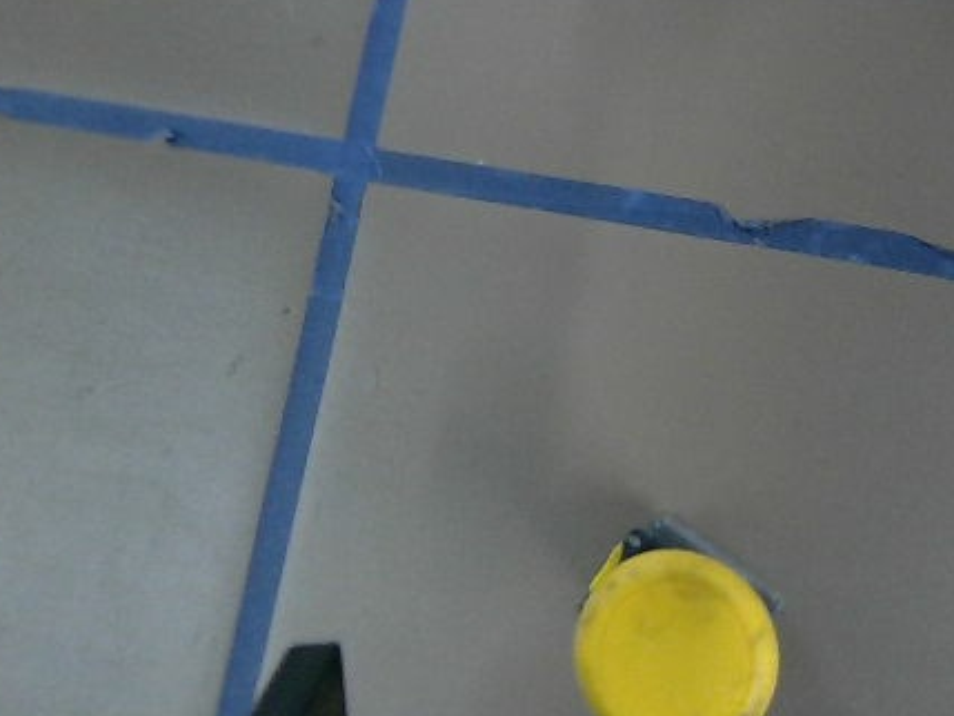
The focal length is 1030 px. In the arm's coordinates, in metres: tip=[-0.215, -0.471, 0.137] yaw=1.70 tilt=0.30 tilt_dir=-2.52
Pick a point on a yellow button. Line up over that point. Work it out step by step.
Yellow button: pixel (677, 654)
Going straight down, the gripper lands at: (673, 605)
Gap right in the picture ≈ 0.000 m
Gap up in the picture ≈ -0.010 m
Picture right, in the arm's axes = (cos(yaw), sin(yaw)) = (cos(1.70), sin(1.70)) = (-0.129, 0.992)
Picture up, in the arm's axes = (-sin(yaw), cos(yaw)) = (-0.992, -0.129)
Move = gap right * picture right + gap up * picture up = 0.000 * (-0.129, 0.992) + (-0.010) * (-0.992, -0.129) = (0.010, 0.001) m
New position = tip + move = (-0.215, -0.471) + (0.010, 0.001) = (-0.205, -0.470) m
Length of the move = sqrt(0.010^2 + 0.001^2) = 0.010 m
Lined up before moving (within 0.02 m)? 0.010 < 0.02, so yes
